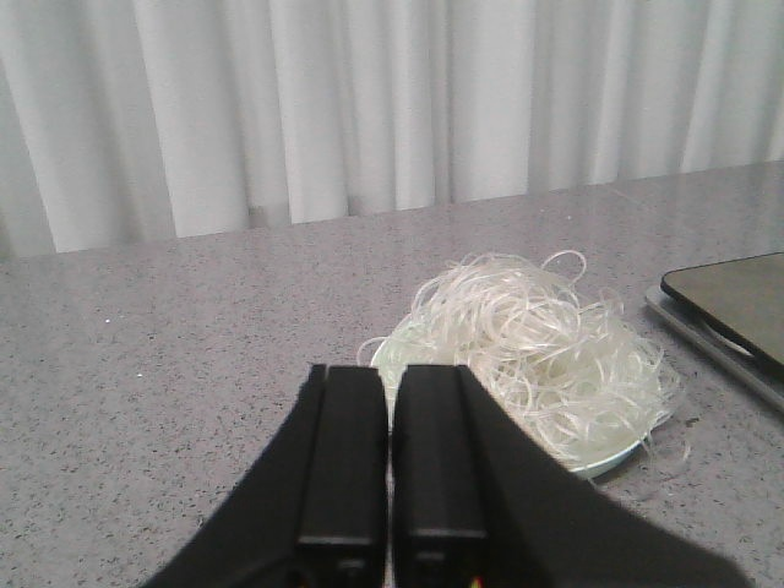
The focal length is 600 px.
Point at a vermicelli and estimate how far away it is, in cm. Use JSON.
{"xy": [540, 349], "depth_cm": 33.8}
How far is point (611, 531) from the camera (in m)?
0.07
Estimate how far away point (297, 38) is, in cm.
64.3
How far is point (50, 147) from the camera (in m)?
0.64
